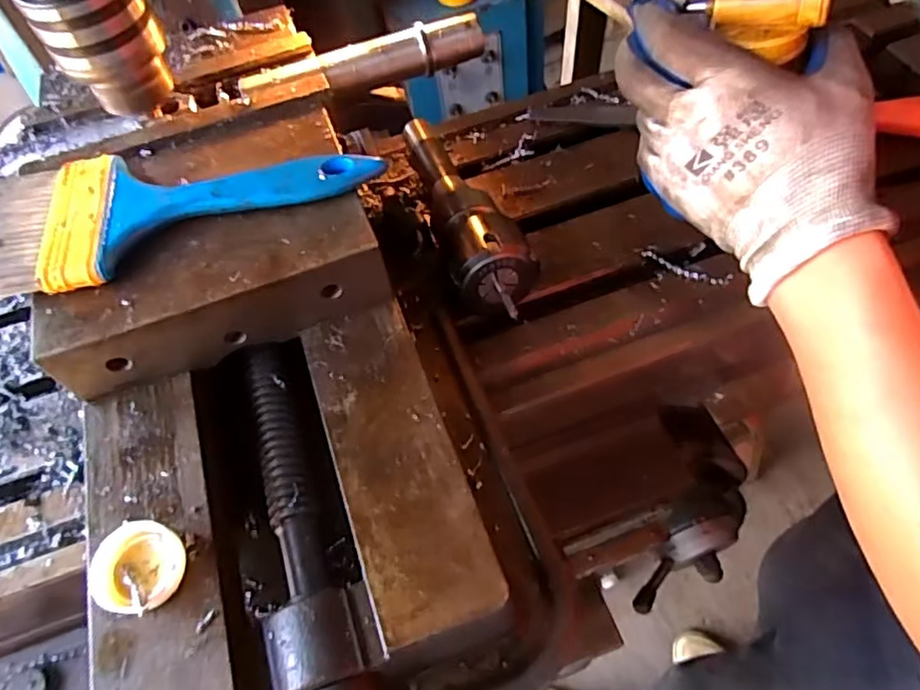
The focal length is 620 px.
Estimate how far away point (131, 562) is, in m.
0.23
